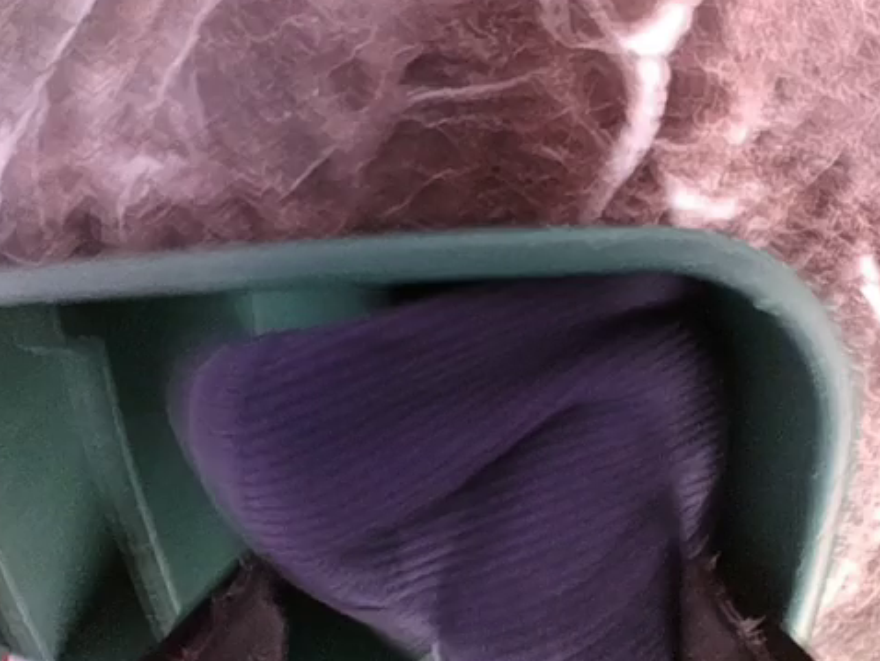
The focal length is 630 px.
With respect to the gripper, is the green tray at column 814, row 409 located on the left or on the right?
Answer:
right
